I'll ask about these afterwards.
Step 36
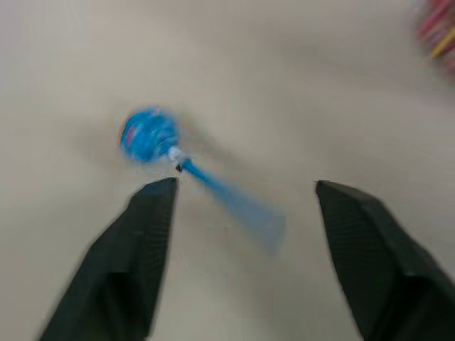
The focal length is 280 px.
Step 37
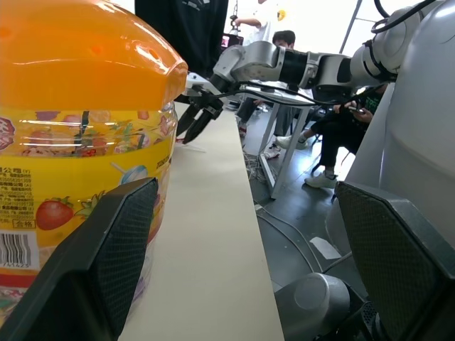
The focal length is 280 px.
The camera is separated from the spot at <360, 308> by 34.3 centimetres.
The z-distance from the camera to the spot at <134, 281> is 7.8 centimetres.
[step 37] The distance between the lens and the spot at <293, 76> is 48.6 centimetres.
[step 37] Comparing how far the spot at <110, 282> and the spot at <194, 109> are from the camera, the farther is the spot at <194, 109>.
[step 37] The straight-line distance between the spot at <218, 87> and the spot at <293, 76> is 13.3 centimetres.
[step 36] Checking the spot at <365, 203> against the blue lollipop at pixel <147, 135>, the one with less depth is the spot at <365, 203>.
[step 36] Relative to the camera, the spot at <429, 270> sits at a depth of 6.1 centimetres.
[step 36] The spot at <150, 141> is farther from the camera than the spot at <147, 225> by 6.4 centimetres.
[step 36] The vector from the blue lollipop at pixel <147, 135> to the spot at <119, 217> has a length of 6.7 centimetres.
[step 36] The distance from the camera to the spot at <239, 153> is 14.8 centimetres.
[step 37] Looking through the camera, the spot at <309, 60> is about 47.4 centimetres away.
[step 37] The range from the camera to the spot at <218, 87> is 50.3 centimetres.
